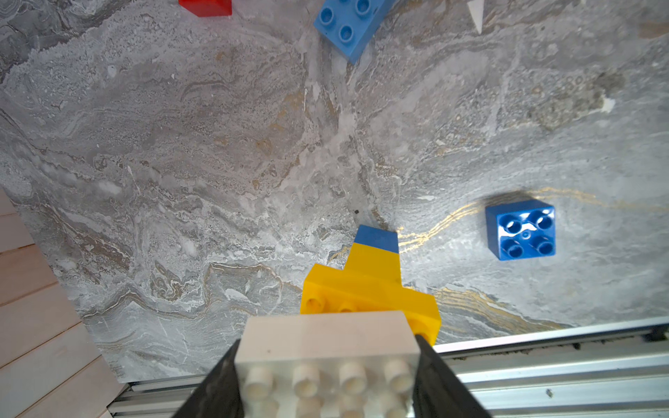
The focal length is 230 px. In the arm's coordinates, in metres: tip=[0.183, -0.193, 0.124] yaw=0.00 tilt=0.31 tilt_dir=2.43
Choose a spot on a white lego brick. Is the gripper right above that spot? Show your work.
White lego brick: at (326, 364)
Where the gripper would land: (337, 315)
Offset right in the image ≈ 0.004 m
Offset up in the image ≈ 0.013 m (measured in the arm's xy plane; from this camera angle, the point appears below the landing spot)
Image right, in the arm's axes = (cos(yaw), sin(yaw)) = (cos(0.00), sin(0.00)) = (1.000, 0.000)
Image up, in the arm's axes = (-sin(yaw), cos(yaw)) = (0.000, 1.000)
Move = offset right × image right + offset up × image up = 0.004 × (1.000, 0.000) + 0.013 × (0.000, 1.000) = (0.004, 0.013) m
Goal = tip + move = (0.183, -0.193) + (0.004, 0.013) = (0.187, -0.180) m
Length of the move = √(0.004² + 0.013²) = 0.014 m
Lined up (within 0.02 m)? 0.014 < 0.02, so yes
